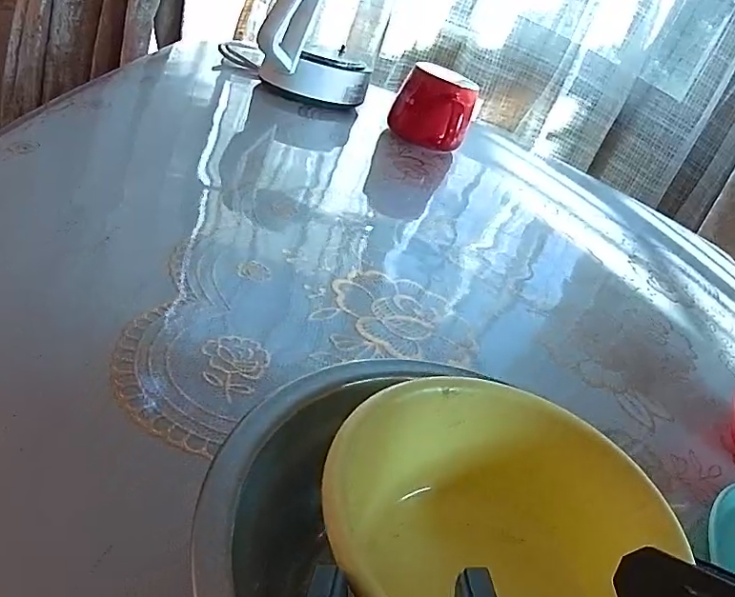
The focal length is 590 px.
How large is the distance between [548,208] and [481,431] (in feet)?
1.694

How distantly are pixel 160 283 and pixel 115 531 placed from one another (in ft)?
0.496

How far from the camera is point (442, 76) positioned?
0.621 metres

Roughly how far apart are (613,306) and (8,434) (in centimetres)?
46.6

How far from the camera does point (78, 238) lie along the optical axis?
308 millimetres

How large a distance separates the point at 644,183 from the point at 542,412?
1138 millimetres

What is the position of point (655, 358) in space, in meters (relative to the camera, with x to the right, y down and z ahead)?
(0.235, 0.041, 0.438)

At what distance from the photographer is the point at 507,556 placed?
0.171 meters

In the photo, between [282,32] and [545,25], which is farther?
[545,25]

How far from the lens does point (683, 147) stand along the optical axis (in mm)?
1095

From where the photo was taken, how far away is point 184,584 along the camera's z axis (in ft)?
0.556

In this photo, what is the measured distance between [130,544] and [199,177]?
29.7cm

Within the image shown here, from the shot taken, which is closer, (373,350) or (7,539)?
(7,539)

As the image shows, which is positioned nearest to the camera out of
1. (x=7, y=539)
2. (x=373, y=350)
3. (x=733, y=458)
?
(x=7, y=539)

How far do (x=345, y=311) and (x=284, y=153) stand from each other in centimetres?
22.8

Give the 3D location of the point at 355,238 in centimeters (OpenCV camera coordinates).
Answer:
(-0.9, -4.2, 41.0)

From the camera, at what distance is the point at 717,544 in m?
0.252

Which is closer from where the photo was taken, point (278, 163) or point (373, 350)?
point (373, 350)

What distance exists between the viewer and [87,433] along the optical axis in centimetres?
20.5

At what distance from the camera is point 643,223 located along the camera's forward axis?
2.639 feet

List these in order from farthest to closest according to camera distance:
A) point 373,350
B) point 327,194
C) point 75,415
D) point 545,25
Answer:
1. point 545,25
2. point 327,194
3. point 373,350
4. point 75,415

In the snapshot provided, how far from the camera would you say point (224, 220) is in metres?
0.373

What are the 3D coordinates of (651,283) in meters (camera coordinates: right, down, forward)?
(0.308, -0.028, 0.591)
